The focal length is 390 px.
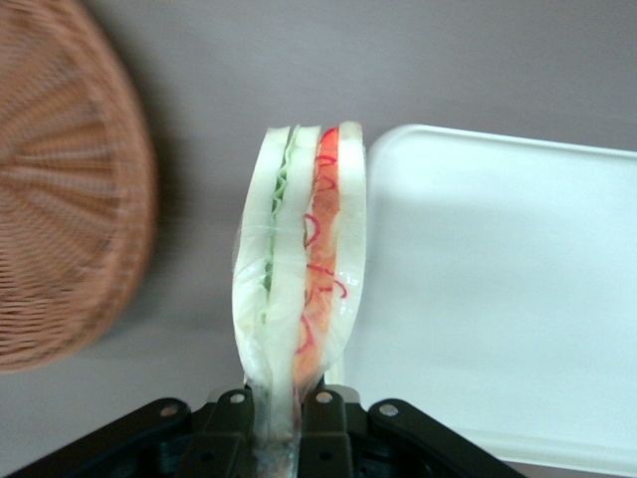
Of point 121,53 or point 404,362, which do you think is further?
point 404,362

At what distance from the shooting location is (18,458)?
366 mm

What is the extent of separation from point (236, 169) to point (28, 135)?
14.7 cm

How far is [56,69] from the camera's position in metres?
0.256

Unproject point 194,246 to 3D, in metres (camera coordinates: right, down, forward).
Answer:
(-0.097, 0.002, 0.296)

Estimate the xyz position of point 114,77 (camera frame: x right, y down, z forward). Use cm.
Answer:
(-11.5, -9.3, 21.4)

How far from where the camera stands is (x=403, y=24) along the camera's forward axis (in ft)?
0.819

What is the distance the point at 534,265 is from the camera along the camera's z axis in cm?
29.0

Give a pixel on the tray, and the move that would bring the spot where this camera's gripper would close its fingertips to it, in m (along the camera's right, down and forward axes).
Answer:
(497, 289), offset (0.148, -0.018, 0.133)

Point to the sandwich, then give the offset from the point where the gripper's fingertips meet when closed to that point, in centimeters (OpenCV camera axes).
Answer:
(299, 259), offset (0.5, -4.7, -3.4)

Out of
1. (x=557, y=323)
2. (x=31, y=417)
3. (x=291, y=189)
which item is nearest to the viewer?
(x=291, y=189)

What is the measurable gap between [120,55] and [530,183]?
298 mm

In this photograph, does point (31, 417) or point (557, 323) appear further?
point (31, 417)

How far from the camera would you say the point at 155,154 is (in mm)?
278

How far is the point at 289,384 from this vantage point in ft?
0.400

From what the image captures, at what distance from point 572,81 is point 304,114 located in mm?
180

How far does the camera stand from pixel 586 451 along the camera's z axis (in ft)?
1.098

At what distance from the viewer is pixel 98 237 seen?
287 mm

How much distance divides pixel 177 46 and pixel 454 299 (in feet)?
0.885

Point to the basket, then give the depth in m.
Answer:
(71, 199), 0.281 m
